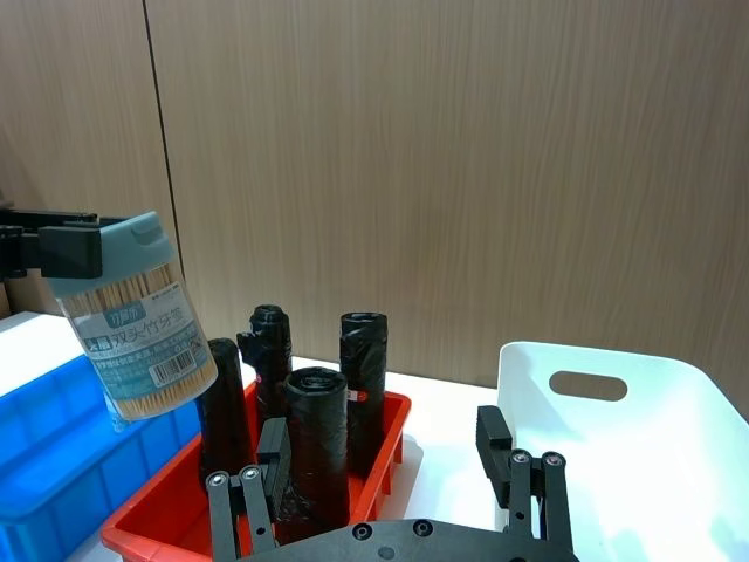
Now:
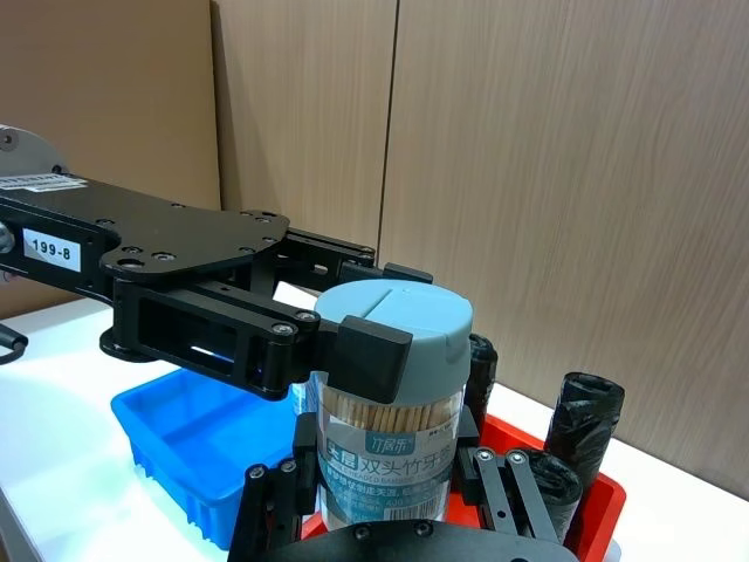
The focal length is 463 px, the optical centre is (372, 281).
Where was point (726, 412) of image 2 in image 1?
[480, 329]
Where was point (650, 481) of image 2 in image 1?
[442, 400]
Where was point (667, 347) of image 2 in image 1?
[431, 290]
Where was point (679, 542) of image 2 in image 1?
[463, 434]
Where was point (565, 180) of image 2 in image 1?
[327, 172]
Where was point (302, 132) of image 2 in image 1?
[82, 165]
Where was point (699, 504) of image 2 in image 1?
[476, 404]
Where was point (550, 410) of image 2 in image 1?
hidden
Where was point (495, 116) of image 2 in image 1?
[261, 126]
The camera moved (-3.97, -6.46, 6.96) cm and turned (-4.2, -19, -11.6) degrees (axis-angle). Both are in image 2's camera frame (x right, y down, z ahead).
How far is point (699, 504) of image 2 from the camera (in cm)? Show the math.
Same point in image 1: (476, 404)
Lens distortion: small
Without the rotation = (476, 404) rotated by (4.2, 19, 11.6) degrees = (624, 419)
Parallax in y = 419 - 504 = -85 px
Pixels from centre = 419 - 281 = 138 px
Depth = (focal length · move down - pixels from centre · move ahead) / parallax = (463 · (-6.46) - 138 · 6.96) / (-85) = (-2990.98 - 960.48) / (-85) = -3951.46 / (-85) = 46.5 cm
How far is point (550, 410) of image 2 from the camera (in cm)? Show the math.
Same point in image 1: hidden, so can't triangulate
Depth ≈ 58.5 cm
